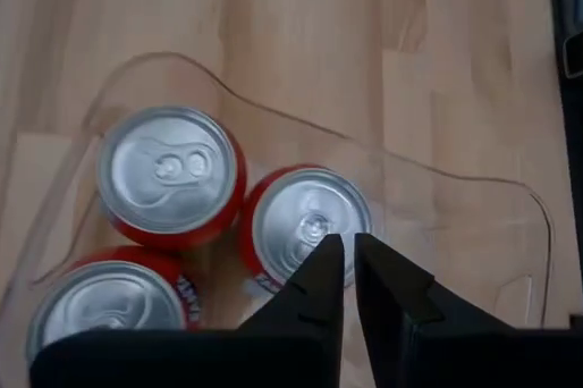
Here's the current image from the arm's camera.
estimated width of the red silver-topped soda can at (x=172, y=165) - 6.0 cm
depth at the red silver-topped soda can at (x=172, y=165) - 15.2 cm
